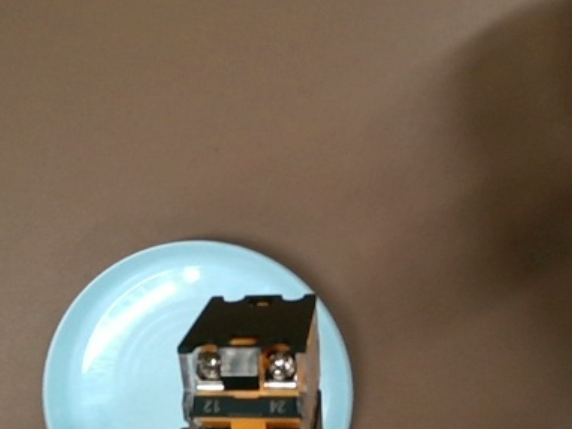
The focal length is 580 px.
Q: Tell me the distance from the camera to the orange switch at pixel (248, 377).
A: 12.6 centimeters
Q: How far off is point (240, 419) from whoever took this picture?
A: 12.8 centimeters
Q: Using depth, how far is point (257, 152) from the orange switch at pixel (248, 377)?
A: 25.2 centimeters
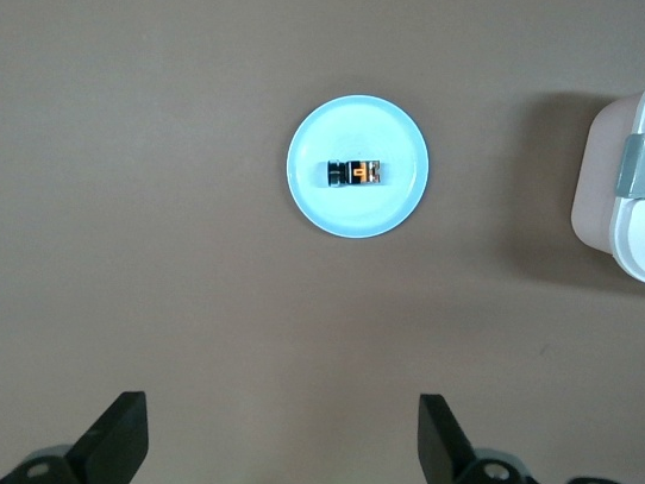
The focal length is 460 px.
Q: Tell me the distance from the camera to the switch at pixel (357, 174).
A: 58.8 centimeters
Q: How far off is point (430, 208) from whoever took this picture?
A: 63.4 centimeters
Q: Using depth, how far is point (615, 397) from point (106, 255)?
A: 76.2 centimeters
